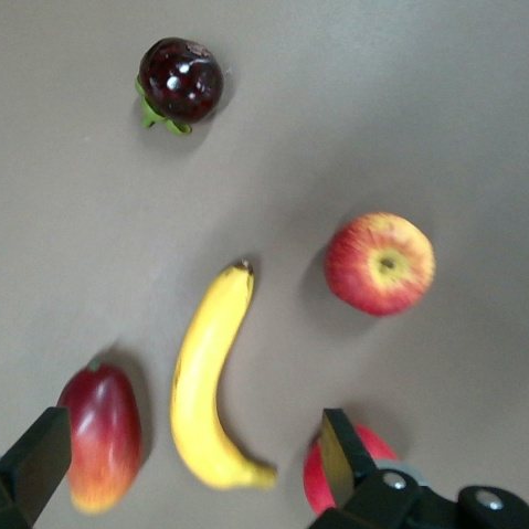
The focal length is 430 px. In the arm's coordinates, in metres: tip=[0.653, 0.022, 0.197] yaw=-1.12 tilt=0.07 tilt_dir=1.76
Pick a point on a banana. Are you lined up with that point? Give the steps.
Banana: pixel (203, 377)
Spot straight below the gripper: (224, 335)
Error right in the image ≈ -0.017 m
Error up in the image ≈ -0.033 m
Image right, in the arm's axes = (cos(yaw), sin(yaw)) = (cos(-1.12), sin(-1.12)) = (0.436, -0.900)
Image up, in the arm's axes = (-sin(yaw), cos(yaw)) = (0.900, 0.436)
Move = error right × image right + error up × image up = -0.017 × (0.436, -0.900) + (-0.033) × (0.900, 0.436) = (-0.037, 0.001) m
New position = tip + move = (0.653, 0.022) + (-0.037, 0.001) = (0.616, 0.023) m
Length of the move = √((-0.037)² + 0.001²) = 0.037 m
Lined up (within 0.02 m)? 0.037 ≥ 0.02, so no
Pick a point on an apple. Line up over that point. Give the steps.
Apple: pixel (380, 264)
Spot straight below the gripper: (224, 335)
Error right in the image ≈ 0.108 m
Error up in the image ≈ 0.054 m
Image right, in the arm's axes = (cos(yaw), sin(yaw)) = (cos(-1.12), sin(-1.12)) = (0.436, -0.900)
Image up, in the arm's axes = (-sin(yaw), cos(yaw)) = (0.900, 0.436)
Move = error right × image right + error up × image up = 0.108 × (0.436, -0.900) + 0.054 × (0.900, 0.436) = (0.096, -0.074) m
New position = tip + move = (0.653, 0.022) + (0.096, -0.074) = (0.749, -0.052) m
Length of the move = √(0.096² + (-0.074)²) = 0.121 m
Lined up to begin with (within 0.02 m)? 0.121 ≥ 0.02, so no
